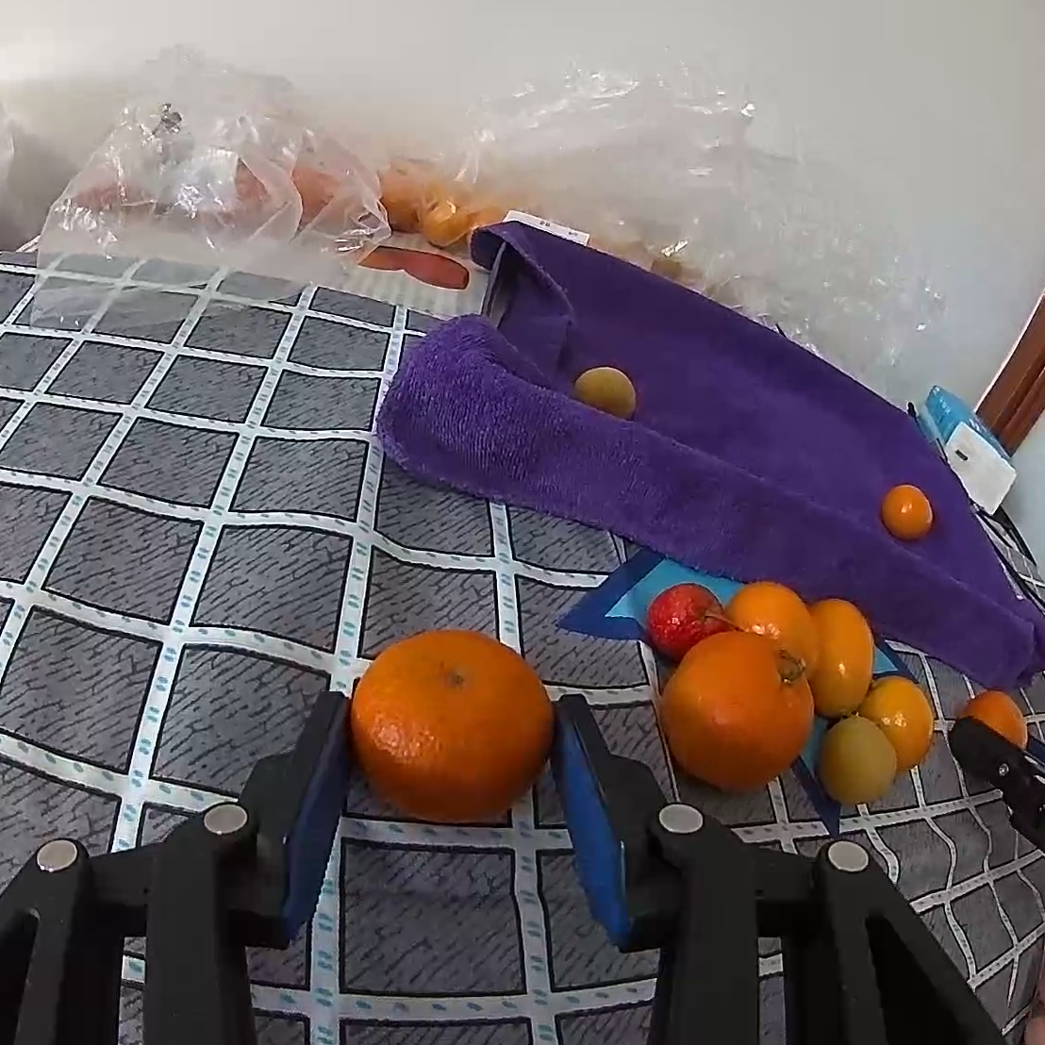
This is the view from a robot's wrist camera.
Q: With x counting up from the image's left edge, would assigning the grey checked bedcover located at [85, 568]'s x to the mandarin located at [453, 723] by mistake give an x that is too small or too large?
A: too small
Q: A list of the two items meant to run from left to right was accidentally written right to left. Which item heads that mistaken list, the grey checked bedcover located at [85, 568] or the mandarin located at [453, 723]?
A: the mandarin
